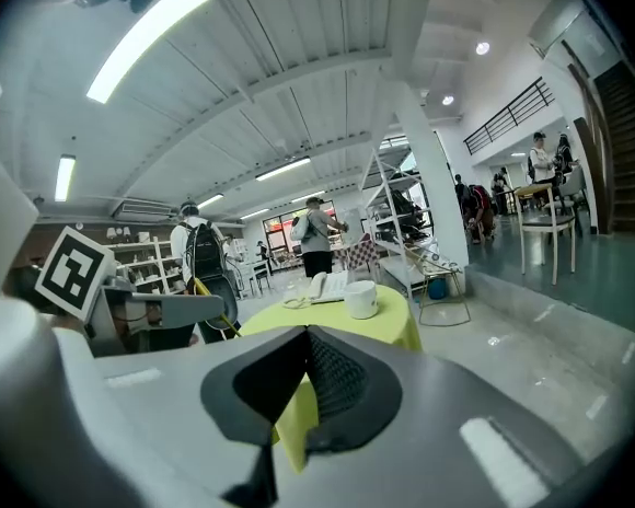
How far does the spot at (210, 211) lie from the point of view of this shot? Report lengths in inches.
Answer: 161.4in
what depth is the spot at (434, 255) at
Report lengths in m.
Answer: 1.452m
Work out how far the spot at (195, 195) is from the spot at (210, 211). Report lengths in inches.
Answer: 29.8in
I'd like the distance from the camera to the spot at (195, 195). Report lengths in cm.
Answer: 339.2cm
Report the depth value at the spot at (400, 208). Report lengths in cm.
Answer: 168.9cm
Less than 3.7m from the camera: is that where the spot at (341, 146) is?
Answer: yes
